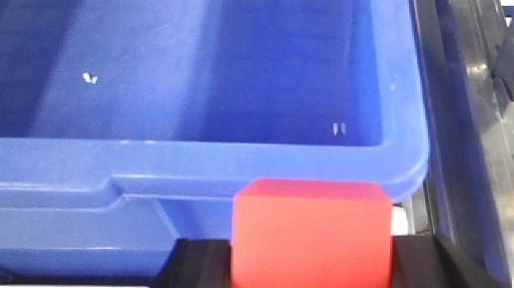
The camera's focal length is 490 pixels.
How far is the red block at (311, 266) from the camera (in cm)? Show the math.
Physical span ≈ 3.2 cm
Opposite edges: (231, 263), (390, 270)
Apparent span = √((390 - 231)² + (270 - 263)²) = 159 px
Distance from the camera = focal length · physical span / apparent span = 490 · 3.2 / 159 = 9.9 cm
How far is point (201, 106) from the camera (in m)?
0.405
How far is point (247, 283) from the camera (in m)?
0.100
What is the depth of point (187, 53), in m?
0.437
